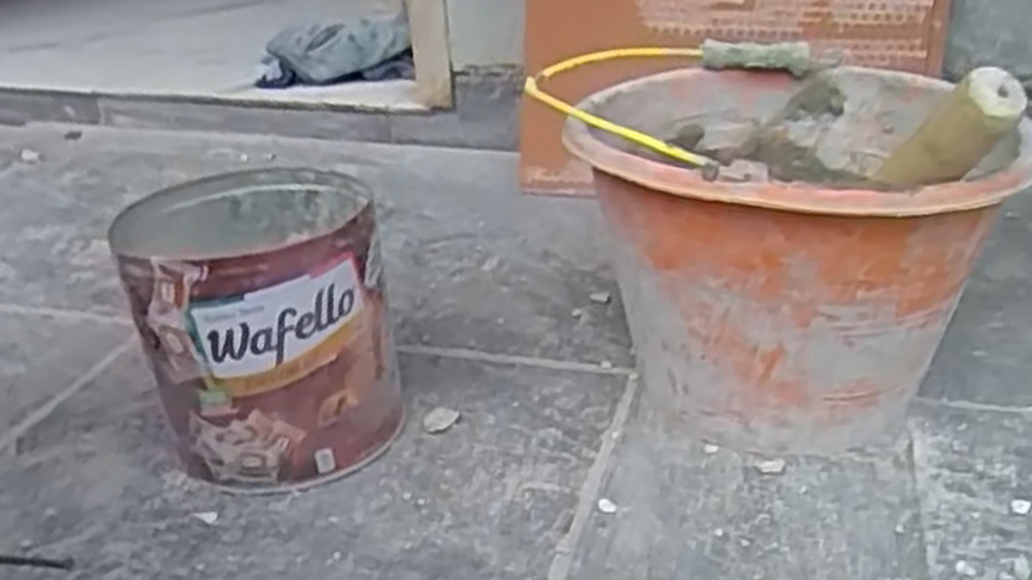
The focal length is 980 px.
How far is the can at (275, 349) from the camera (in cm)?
63.2
